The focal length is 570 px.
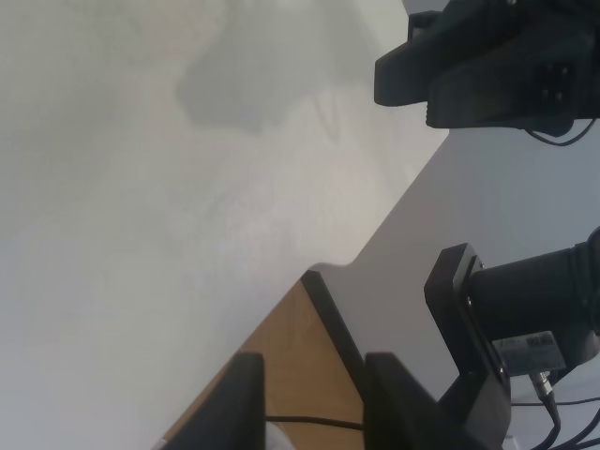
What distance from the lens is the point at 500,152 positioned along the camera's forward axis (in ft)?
3.863

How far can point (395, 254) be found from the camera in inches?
56.79

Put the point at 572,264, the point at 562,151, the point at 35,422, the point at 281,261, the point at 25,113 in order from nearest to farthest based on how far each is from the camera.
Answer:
the point at 35,422 < the point at 25,113 < the point at 281,261 < the point at 572,264 < the point at 562,151

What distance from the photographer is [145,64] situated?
0.997 feet

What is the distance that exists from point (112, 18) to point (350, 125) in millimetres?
231

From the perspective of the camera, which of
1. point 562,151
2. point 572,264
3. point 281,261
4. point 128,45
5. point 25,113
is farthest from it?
point 562,151

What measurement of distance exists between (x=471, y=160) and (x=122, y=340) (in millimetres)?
1082

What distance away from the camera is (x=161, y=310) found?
10.50 inches

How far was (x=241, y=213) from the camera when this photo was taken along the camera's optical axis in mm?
330

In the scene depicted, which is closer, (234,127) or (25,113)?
(25,113)

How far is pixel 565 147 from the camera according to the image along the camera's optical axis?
3.720 feet

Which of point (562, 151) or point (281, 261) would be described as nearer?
point (281, 261)

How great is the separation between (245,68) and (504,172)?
3.101 feet

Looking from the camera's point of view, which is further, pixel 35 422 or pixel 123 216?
pixel 123 216

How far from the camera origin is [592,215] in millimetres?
1184

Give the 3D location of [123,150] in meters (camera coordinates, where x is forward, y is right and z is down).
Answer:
(0.276, -0.085, -0.034)

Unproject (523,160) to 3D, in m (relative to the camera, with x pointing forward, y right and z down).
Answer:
(1.172, 0.458, -0.125)

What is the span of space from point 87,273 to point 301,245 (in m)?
0.154

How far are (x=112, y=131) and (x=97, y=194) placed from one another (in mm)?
35

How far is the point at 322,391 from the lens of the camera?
1.711 metres

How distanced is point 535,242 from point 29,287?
1220mm

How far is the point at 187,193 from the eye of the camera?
0.300 meters

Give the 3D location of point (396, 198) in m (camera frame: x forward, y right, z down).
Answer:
(0.510, 0.087, -0.021)
